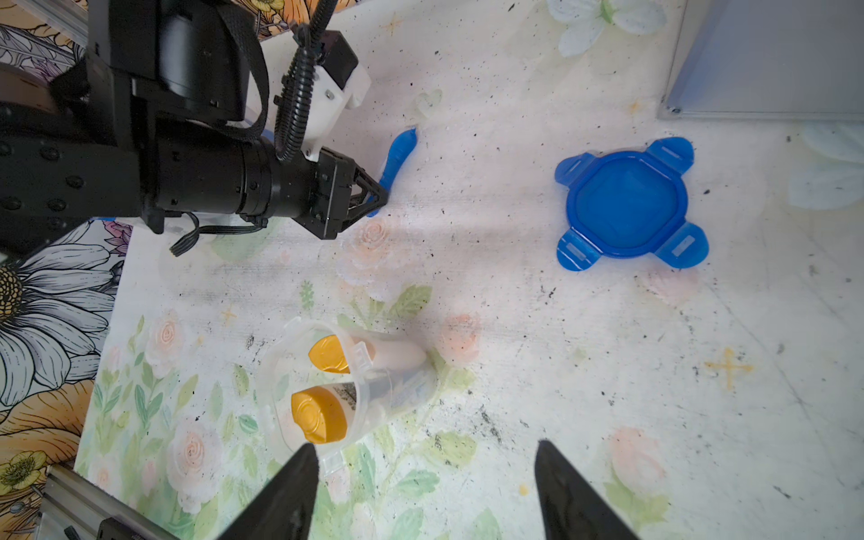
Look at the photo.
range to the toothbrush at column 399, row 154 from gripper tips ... 0.324 metres
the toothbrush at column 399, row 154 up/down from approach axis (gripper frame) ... up: 0.054 metres
